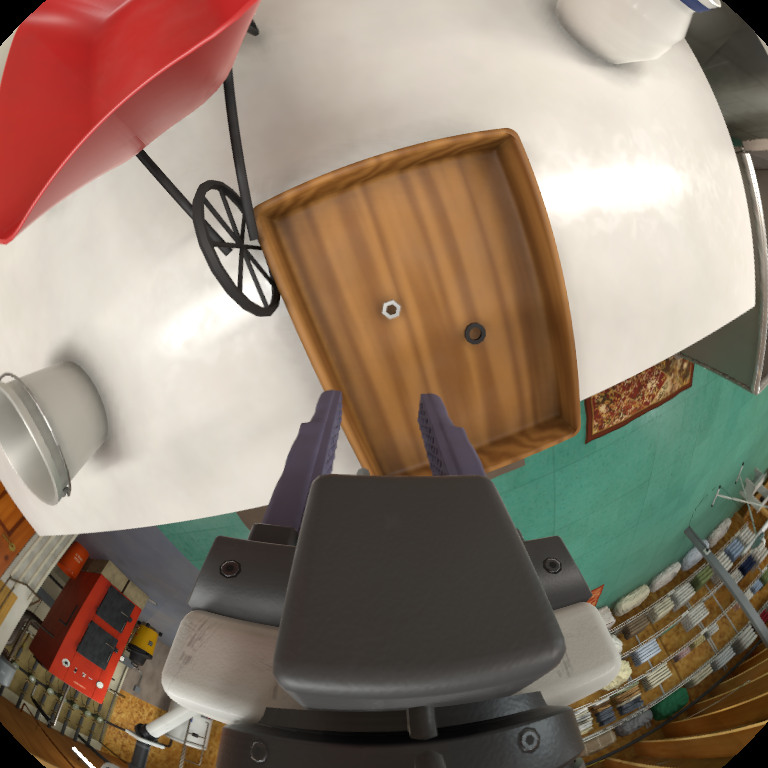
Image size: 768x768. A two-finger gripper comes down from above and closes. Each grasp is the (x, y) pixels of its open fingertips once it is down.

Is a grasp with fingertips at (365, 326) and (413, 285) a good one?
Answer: Yes

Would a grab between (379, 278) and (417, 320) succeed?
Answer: No

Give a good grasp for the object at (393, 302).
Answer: [[371, 315], [410, 300]]

